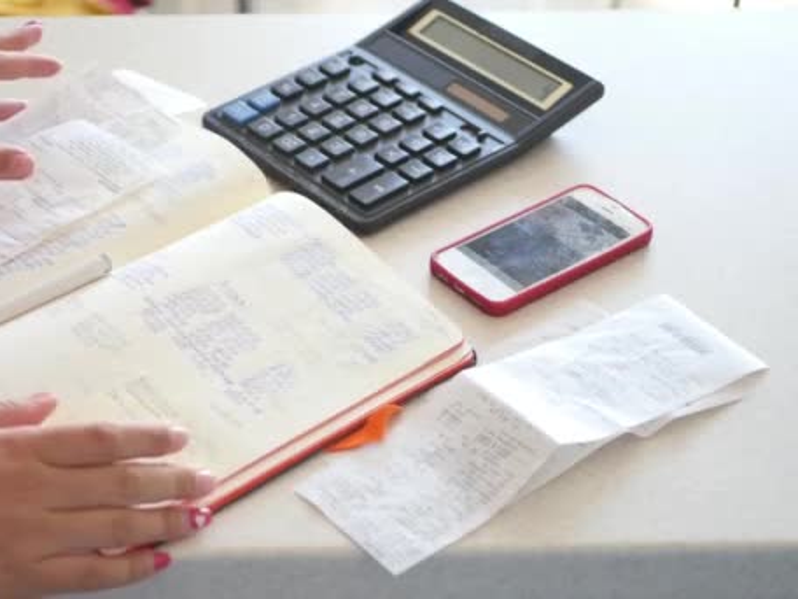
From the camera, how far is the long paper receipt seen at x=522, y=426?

It's about 80 centimeters away.

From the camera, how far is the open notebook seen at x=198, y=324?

It's about 84 centimeters away.

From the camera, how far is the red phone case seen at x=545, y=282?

It's about 87 centimeters away.

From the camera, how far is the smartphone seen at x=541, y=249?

It's about 89 centimeters away.

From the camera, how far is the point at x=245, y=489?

It's about 78 centimeters away.

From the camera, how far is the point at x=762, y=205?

It's about 93 centimeters away.

